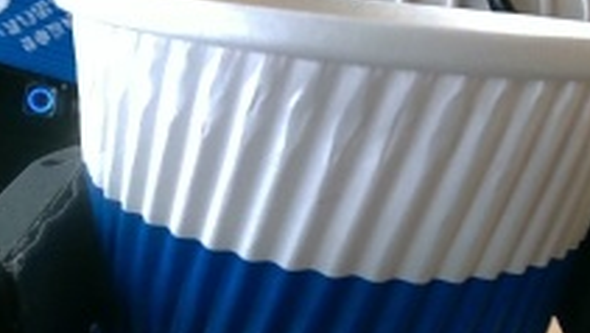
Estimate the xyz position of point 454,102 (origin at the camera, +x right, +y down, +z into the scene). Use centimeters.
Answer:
(1.4, -0.6, 5.3)

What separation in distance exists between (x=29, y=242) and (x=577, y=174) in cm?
6.0

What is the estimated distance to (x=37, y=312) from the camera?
6.9 centimetres

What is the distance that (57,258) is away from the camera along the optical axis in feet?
0.24

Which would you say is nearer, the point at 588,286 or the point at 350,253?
the point at 350,253

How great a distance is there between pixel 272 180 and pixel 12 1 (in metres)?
0.15

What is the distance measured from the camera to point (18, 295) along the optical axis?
64 mm

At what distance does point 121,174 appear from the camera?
6.5 cm

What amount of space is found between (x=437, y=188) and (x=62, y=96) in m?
1.53

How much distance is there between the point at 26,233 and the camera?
69 millimetres

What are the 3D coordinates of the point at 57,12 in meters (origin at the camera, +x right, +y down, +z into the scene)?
(-0.070, -0.045, 0.173)

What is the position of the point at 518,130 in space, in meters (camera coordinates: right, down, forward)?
(0.020, -0.003, 0.056)

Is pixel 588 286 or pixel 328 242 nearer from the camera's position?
pixel 328 242

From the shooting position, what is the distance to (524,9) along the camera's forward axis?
7.34 inches

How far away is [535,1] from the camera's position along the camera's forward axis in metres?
0.19

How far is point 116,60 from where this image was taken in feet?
0.19

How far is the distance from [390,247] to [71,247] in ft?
0.14

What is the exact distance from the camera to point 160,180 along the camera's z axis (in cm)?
6.0
